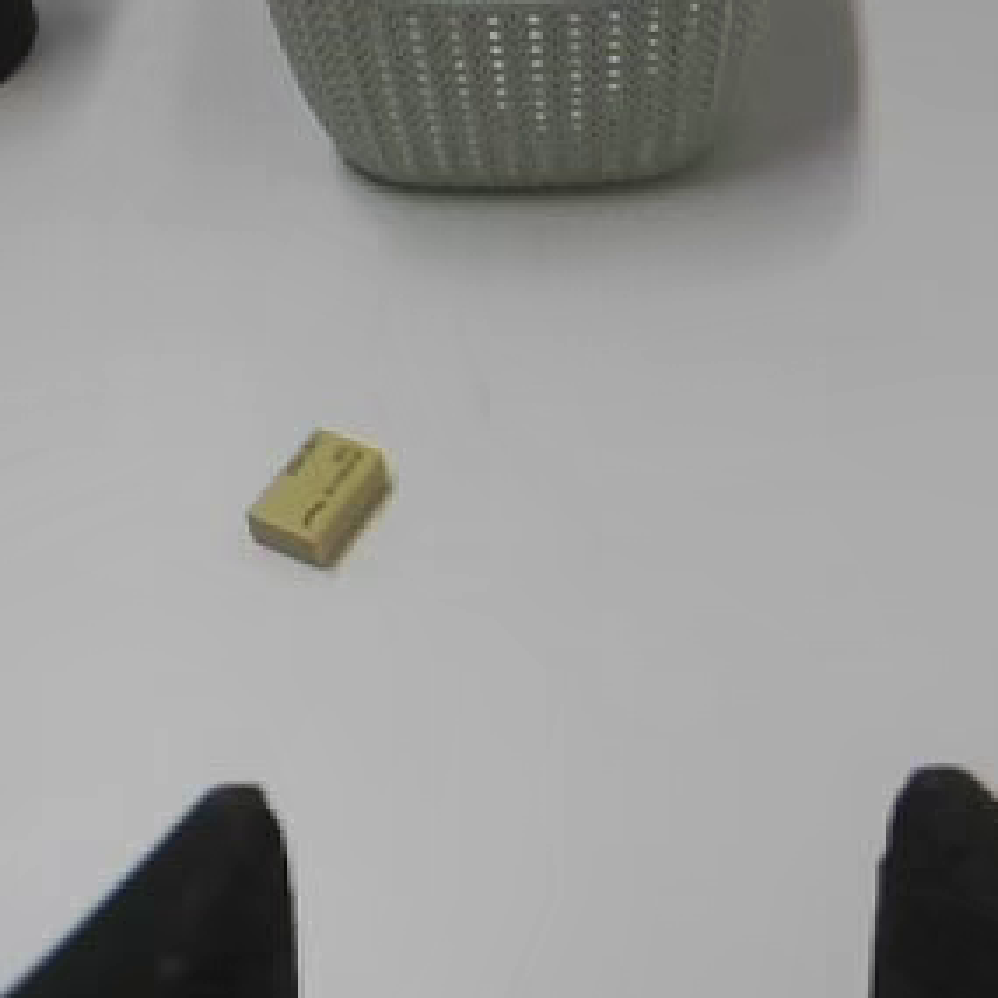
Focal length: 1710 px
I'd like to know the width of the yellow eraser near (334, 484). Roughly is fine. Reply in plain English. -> Width-wise, the yellow eraser near (334, 484) comes in at 2 cm.
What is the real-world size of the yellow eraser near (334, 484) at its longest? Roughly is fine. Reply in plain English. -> The true length of the yellow eraser near (334, 484), not its pixel size, is 3 cm.
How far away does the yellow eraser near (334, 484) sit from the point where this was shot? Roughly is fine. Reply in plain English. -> The camera is separated from the yellow eraser near (334, 484) by 42 cm.
